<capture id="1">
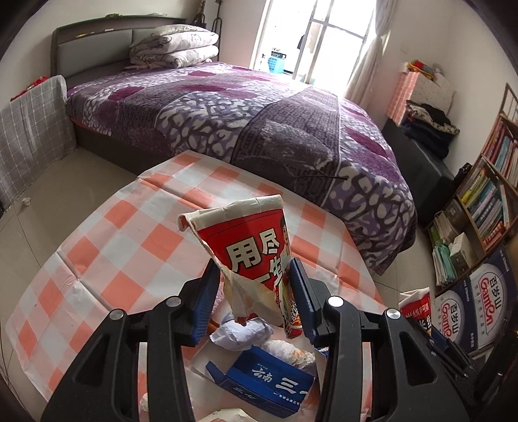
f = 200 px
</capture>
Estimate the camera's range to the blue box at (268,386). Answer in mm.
about 171 millimetres
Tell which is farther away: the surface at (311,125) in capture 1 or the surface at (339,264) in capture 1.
the surface at (311,125) in capture 1
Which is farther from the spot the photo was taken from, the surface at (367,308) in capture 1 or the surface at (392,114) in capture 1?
the surface at (392,114) in capture 1
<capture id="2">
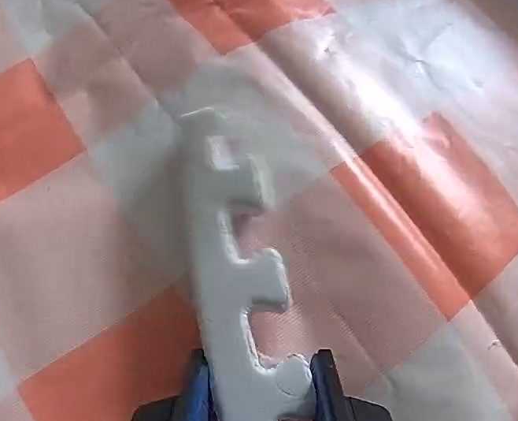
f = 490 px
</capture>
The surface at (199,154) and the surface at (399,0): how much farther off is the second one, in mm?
about 59 millimetres
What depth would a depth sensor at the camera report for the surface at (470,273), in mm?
about 136 millimetres
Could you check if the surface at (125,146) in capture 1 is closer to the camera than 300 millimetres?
nope
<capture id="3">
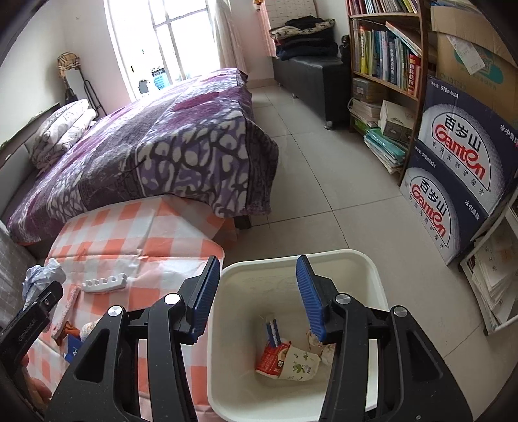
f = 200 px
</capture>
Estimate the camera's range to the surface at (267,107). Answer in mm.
about 1446 millimetres
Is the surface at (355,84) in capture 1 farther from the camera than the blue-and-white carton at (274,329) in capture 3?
yep
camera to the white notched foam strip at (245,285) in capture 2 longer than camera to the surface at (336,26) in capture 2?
nope
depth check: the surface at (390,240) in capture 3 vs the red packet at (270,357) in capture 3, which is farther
the surface at (390,240) in capture 3
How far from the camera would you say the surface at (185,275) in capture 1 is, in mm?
about 281 millimetres
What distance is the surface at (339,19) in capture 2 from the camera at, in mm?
about 180 millimetres
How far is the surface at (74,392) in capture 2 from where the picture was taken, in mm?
about 119 millimetres
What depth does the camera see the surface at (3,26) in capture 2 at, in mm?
about 180 millimetres
